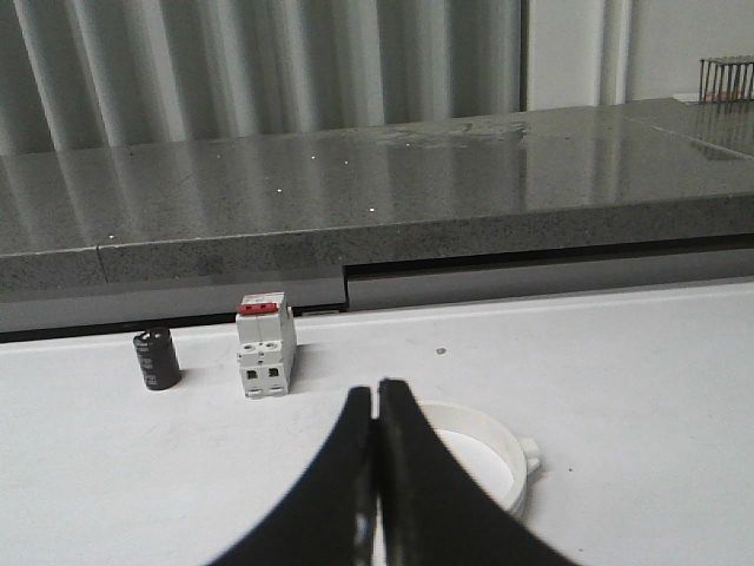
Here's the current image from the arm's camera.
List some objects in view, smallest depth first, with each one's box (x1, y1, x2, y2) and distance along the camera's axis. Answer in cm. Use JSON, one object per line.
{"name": "white box with red top", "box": [236, 292, 297, 399], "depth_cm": 46.8}
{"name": "black can", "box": [133, 328, 181, 390], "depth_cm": 48.8}
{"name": "black wire basket", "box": [699, 55, 754, 104], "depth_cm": 103.3}

